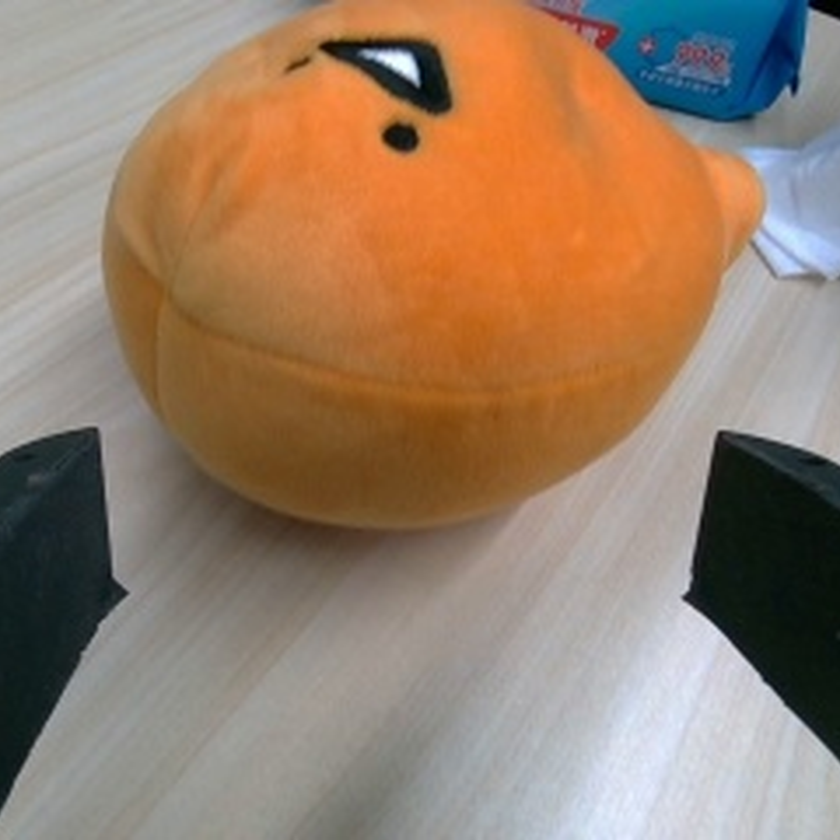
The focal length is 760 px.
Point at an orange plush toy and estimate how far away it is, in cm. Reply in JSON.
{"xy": [425, 236], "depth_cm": 11.6}
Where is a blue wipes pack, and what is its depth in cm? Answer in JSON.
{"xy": [705, 54], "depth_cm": 31.7}
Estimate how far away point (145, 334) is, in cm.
13.8
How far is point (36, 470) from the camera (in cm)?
8.0
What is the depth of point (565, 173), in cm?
12.8
